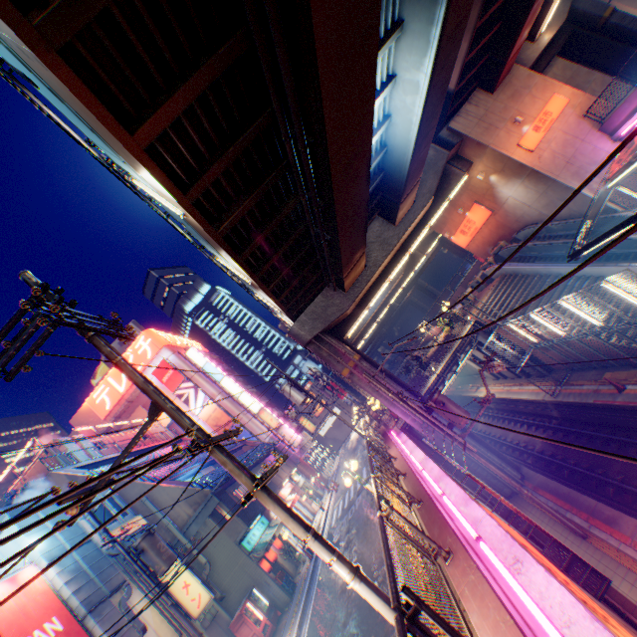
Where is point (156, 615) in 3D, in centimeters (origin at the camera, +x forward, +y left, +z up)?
(1416, 719, -1321)

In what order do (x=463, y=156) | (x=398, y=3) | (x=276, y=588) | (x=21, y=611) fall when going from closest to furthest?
(x=398, y=3)
(x=21, y=611)
(x=276, y=588)
(x=463, y=156)

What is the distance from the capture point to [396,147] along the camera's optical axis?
47.5 ft

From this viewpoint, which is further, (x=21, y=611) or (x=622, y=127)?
(x=622, y=127)

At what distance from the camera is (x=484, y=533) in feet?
20.2

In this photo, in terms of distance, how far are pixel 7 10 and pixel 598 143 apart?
27.4 meters

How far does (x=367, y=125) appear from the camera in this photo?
9102mm

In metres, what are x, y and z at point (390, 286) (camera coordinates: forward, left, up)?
(34.06, -7.72, 3.46)

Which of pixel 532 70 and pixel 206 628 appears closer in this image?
pixel 206 628

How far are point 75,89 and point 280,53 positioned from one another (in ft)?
11.2

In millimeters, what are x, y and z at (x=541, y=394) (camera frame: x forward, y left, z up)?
(20969, -14711, -5013)

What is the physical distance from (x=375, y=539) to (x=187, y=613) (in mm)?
10302

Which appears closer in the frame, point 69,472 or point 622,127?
point 622,127

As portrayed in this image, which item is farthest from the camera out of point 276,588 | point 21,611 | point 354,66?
point 276,588

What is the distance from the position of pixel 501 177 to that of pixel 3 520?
3255cm

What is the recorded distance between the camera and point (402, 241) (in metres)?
21.3

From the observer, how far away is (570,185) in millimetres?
19359

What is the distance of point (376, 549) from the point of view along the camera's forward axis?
467 inches

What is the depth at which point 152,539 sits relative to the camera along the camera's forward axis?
12.5 meters

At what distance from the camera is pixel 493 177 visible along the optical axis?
2230 centimetres

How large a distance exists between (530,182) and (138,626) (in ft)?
103

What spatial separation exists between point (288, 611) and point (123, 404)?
114 feet

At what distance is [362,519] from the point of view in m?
16.1
